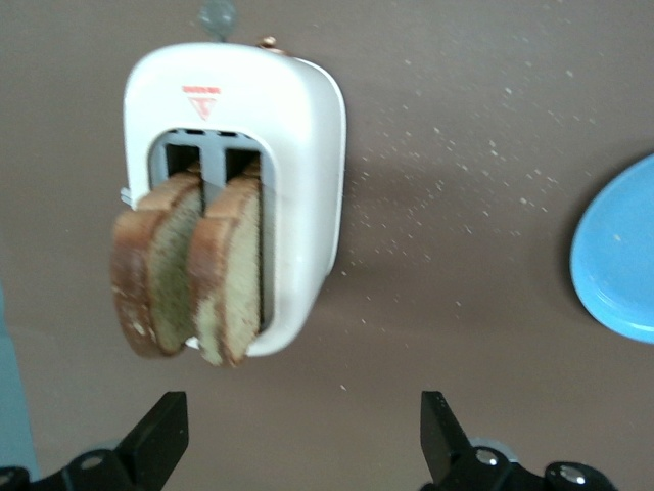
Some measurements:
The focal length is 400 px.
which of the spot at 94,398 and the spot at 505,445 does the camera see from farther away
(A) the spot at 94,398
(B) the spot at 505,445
A
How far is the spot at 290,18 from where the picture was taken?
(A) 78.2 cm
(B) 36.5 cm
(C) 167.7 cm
B
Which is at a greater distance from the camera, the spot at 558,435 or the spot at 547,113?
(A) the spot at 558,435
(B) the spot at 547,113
A
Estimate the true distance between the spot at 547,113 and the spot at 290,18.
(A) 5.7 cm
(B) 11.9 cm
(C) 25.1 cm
C
